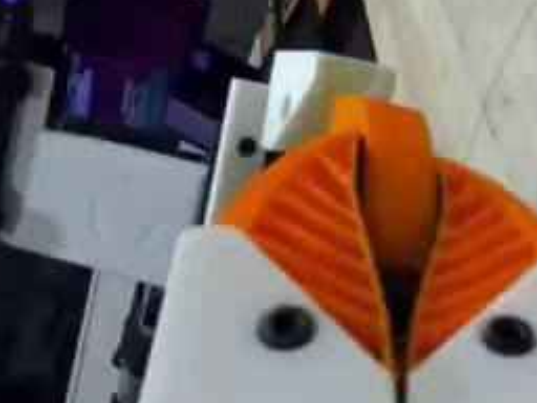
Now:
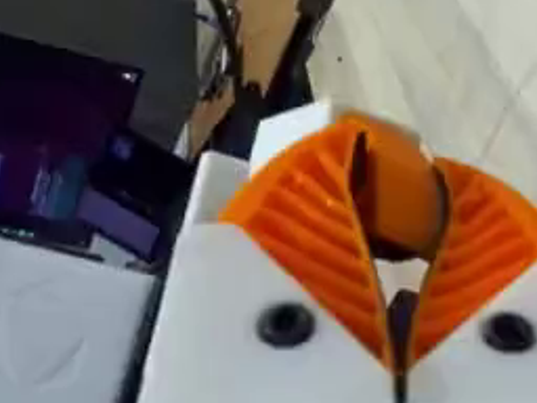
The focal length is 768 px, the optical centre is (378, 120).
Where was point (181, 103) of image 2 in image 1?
[257, 13]
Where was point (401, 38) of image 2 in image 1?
out of view
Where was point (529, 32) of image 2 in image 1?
out of view
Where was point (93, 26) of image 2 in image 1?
out of view
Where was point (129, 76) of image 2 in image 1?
out of view
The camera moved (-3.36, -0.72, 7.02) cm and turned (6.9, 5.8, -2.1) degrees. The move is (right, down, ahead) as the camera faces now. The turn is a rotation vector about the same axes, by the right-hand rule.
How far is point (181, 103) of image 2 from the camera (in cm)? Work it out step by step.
Same point in image 1: (257, 13)
Lens distortion: small
Without the rotation = (257, 13) rotated by (-6.9, -5.8, 2.1) degrees = (180, 99)
Parallax in y = 99 - 103 = -4 px, too small to triangulate
Depth by eye ≈ 305.2 cm
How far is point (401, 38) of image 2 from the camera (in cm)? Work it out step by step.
Same point in image 1: out of view, so can't triangulate
Depth by eye ≈ 65.4 cm
